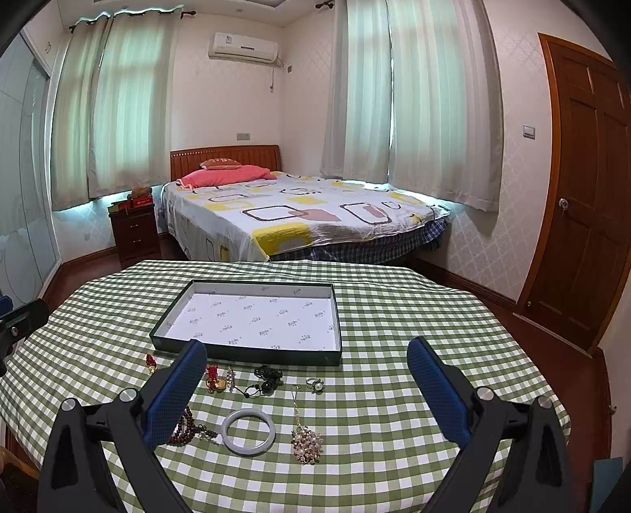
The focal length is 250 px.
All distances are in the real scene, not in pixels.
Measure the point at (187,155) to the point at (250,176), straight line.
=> That's roughly 79.5 centimetres.
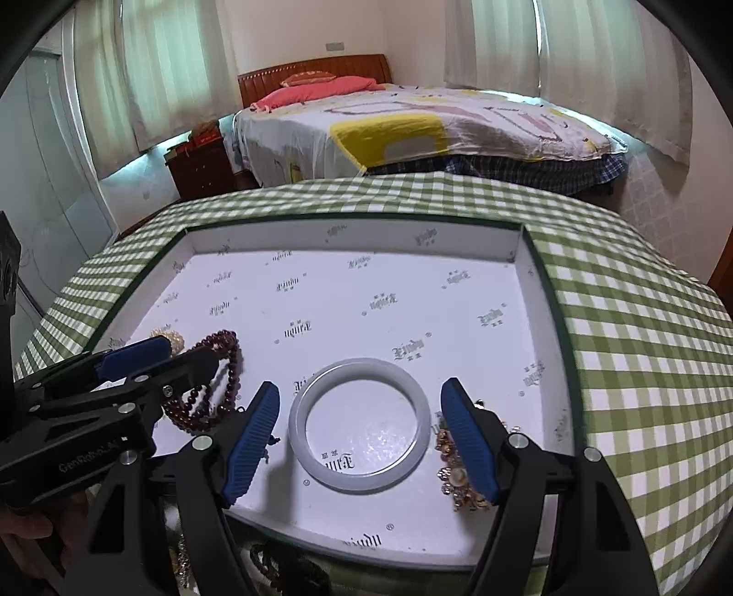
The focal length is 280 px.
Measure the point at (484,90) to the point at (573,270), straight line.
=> That's roughly 182.2 centimetres.
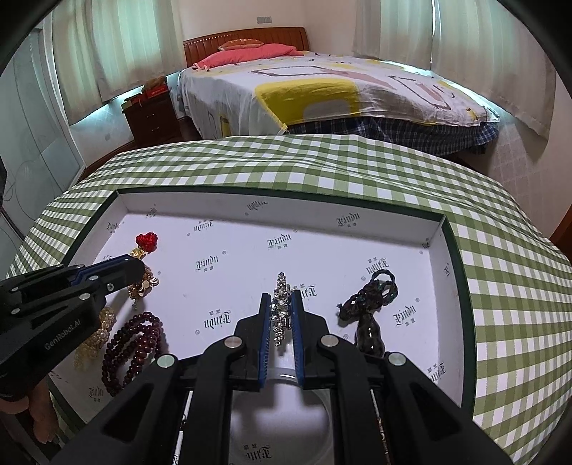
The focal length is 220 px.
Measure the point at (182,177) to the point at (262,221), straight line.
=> That's roughly 14.8 centimetres.
